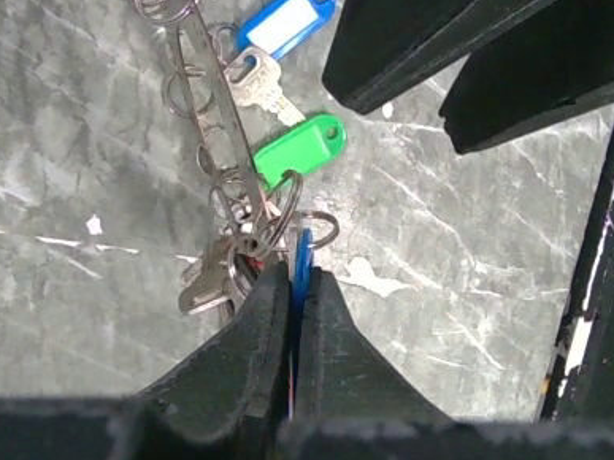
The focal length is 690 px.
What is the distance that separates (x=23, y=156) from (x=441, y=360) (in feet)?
0.747

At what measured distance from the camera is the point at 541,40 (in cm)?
12.7

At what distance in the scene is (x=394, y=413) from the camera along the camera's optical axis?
75 mm

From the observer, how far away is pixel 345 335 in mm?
104

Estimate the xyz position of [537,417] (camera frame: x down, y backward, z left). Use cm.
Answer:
(11.1, -40.5, -13.7)

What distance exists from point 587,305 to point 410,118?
0.519 ft

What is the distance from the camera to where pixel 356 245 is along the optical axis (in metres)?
0.334

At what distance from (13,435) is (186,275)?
28.0 cm

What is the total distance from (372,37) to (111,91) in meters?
0.192

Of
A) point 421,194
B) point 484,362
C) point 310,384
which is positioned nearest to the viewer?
point 310,384

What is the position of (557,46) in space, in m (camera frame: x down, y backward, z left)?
(-0.034, -0.123, -0.046)

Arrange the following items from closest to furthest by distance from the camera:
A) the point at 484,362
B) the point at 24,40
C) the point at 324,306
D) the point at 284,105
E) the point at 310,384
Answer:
1. the point at 310,384
2. the point at 324,306
3. the point at 24,40
4. the point at 284,105
5. the point at 484,362

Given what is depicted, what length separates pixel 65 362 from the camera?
11.99 inches

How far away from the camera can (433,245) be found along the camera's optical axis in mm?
347

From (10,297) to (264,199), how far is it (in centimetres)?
11.4

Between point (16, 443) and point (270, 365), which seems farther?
point (270, 365)

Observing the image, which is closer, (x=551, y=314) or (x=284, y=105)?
(x=284, y=105)

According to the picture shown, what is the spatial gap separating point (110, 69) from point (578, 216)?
0.831 feet

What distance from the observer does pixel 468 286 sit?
0.359 meters

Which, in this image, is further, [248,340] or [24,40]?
[24,40]

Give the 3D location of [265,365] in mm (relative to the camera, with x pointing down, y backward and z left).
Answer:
(18, -93, 5)

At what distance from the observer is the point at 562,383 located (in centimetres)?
39.4

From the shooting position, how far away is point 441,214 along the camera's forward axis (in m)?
0.345
